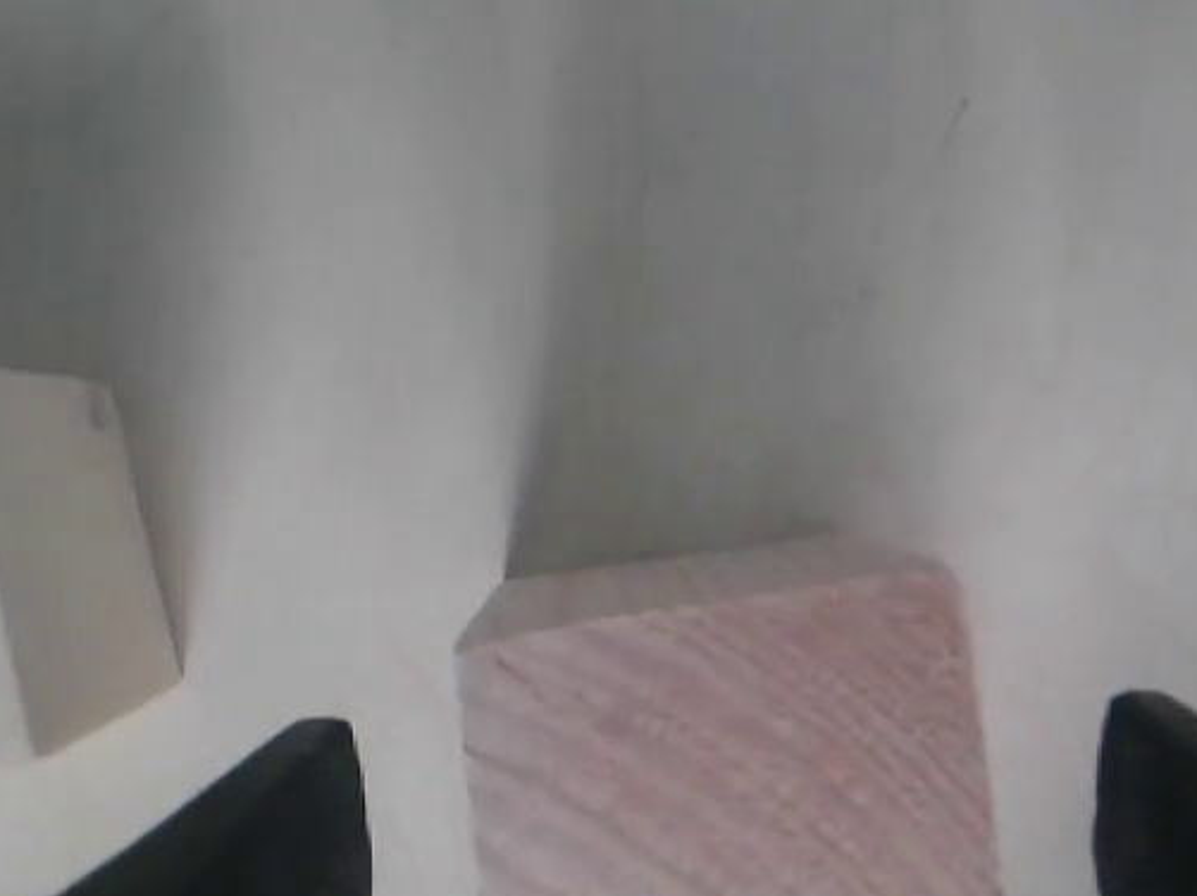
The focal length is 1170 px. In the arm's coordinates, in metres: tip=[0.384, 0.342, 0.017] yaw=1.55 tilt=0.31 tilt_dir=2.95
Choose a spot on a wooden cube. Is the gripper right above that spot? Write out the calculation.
Wooden cube: at (728, 780)
Spot straight below the gripper: (727, 797)
Gap right in the picture ≈ -0.001 m
Gap up in the picture ≈ 0.005 m
Picture right, in the arm's axes = (cos(yaw), sin(yaw)) = (cos(1.55), sin(1.55)) = (0.021, 1.000)
Picture up, in the arm's axes = (-sin(yaw), cos(yaw)) = (-1.000, 0.021)
Move = gap right * picture right + gap up * picture up = -0.001 * (0.021, 1.000) + 0.005 * (-1.000, 0.021) = (-0.005, -0.001) m
Target = tip + move = (0.384, 0.342) + (-0.005, -0.001) = (0.379, 0.341) m
Length of the move = sqrt((-0.005)^2 + (-0.001)^2) = 0.005 m
Lined up (within 0.02 m)? 0.005 < 0.02, so yes
